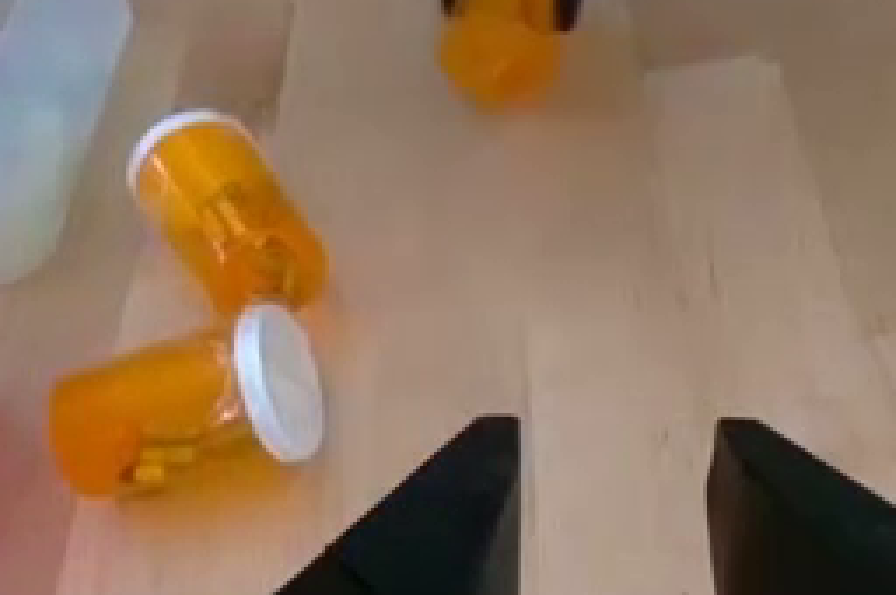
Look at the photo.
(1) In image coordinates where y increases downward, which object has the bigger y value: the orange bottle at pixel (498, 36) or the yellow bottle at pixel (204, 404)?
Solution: The yellow bottle.
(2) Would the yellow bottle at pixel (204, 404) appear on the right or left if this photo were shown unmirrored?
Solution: Left.
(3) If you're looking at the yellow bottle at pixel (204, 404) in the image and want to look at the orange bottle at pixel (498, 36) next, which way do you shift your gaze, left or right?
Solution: Right.
